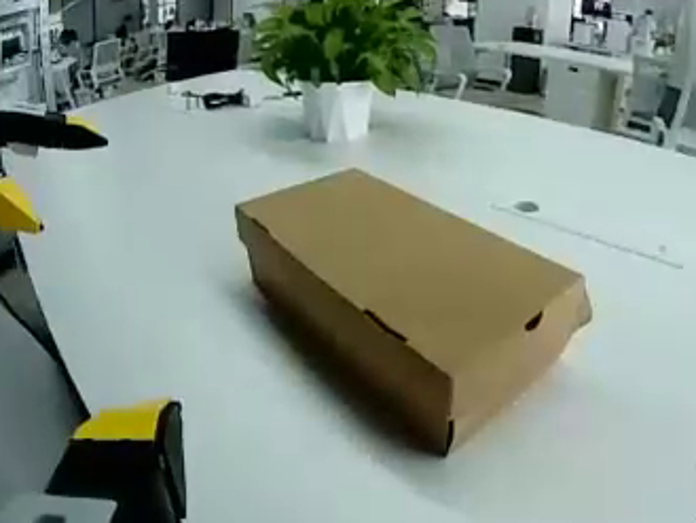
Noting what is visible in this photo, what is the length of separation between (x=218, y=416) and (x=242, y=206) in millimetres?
206

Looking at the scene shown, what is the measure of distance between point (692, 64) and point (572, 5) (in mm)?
4014

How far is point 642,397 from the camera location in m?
0.306

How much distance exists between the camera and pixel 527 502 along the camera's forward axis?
25.1 cm

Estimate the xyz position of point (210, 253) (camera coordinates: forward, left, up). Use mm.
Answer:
(549, 175, 8)

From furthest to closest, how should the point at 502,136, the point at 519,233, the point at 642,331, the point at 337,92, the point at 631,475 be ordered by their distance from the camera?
1. the point at 502,136
2. the point at 337,92
3. the point at 519,233
4. the point at 642,331
5. the point at 631,475

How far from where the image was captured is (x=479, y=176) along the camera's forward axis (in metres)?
0.734

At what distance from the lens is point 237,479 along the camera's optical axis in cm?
28.6

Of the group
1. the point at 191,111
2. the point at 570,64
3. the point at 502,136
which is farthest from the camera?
the point at 570,64

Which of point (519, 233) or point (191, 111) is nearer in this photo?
point (519, 233)

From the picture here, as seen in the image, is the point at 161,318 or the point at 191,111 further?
the point at 191,111

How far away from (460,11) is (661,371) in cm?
651.3

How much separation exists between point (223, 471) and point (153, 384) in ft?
0.379

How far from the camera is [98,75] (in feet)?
15.543

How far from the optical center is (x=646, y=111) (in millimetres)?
2438

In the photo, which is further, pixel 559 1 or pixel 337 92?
pixel 559 1

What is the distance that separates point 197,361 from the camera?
1.278 ft

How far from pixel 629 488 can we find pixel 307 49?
0.845 meters

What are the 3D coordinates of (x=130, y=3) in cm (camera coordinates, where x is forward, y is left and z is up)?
(562.0, 370.5, 384.1)

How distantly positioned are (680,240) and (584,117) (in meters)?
2.839

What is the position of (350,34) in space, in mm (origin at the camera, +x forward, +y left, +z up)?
(778, 10, 429)

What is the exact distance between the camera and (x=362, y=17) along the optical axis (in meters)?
0.772

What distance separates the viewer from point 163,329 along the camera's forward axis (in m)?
0.426
